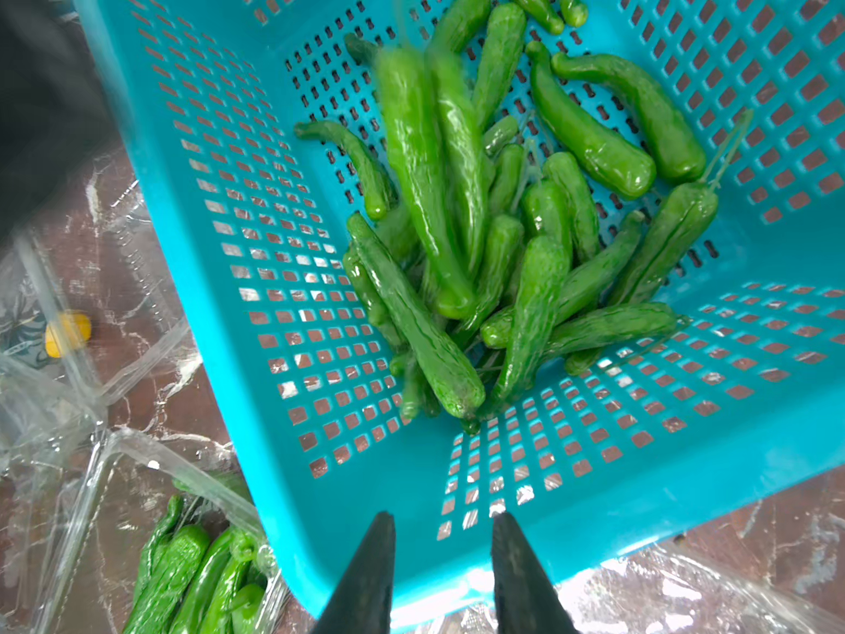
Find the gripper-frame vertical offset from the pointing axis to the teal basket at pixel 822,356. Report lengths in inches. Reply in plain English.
In the gripper's frame, the vertical correction needed to align with the teal basket at pixel 822,356 is 1.2 in up.

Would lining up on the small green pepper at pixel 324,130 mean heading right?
nope

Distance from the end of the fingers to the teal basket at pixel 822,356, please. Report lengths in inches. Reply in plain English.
4.7 in in a straight line.

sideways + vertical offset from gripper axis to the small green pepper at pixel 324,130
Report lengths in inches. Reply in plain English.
It's 3.1 in to the left and 3.3 in up.

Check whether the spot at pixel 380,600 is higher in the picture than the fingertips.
Nope.

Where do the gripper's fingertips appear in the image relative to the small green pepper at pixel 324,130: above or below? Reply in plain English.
The gripper's fingertips appear below the small green pepper at pixel 324,130 in the image.

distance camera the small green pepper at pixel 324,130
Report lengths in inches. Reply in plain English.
Looks like 9.6 in.

